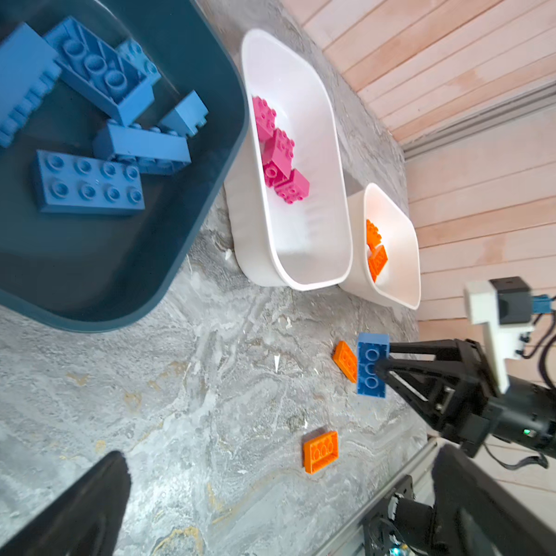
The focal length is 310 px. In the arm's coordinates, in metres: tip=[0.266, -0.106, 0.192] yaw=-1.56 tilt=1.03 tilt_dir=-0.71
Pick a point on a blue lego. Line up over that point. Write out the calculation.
Blue lego: pixel (0, 95)
Going straight down, the gripper lands at: (75, 412)
Error right in the picture ≈ -0.069 m
Error up in the picture ≈ 0.164 m
Picture right, in the arm's axes = (cos(yaw), sin(yaw)) = (cos(-1.56), sin(-1.56)) = (0.011, -1.000)
Picture up, in the arm's axes = (-sin(yaw), cos(yaw)) = (1.000, 0.011)
Move = error right × picture right + error up × picture up = -0.069 × (0.011, -1.000) + 0.164 × (1.000, 0.011) = (0.163, 0.071) m
Goal = tip + move = (0.266, -0.106) + (0.163, 0.071) = (0.429, -0.035) m
Distance to move = √(0.163² + 0.071²) = 0.178 m
Lined up before the move (within 0.02 m)? 0.178 ≥ 0.02, so no
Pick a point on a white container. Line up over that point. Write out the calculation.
White container: pixel (290, 240)
Going straight down, the gripper lands at: (75, 412)
Error right in the picture ≈ 0.224 m
Error up in the picture ≈ 0.179 m
Picture right, in the arm's axes = (cos(yaw), sin(yaw)) = (cos(-1.56), sin(-1.56)) = (0.011, -1.000)
Picture up, in the arm's axes = (-sin(yaw), cos(yaw)) = (1.000, 0.011)
Move = error right × picture right + error up × picture up = 0.224 × (0.011, -1.000) + 0.179 × (1.000, 0.011) = (0.181, -0.222) m
Goal = tip + move = (0.266, -0.106) + (0.181, -0.222) = (0.447, -0.328) m
Distance to move = √(0.181² + (-0.222)²) = 0.286 m
Lined up before the move (within 0.02 m)? 0.286 ≥ 0.02, so no
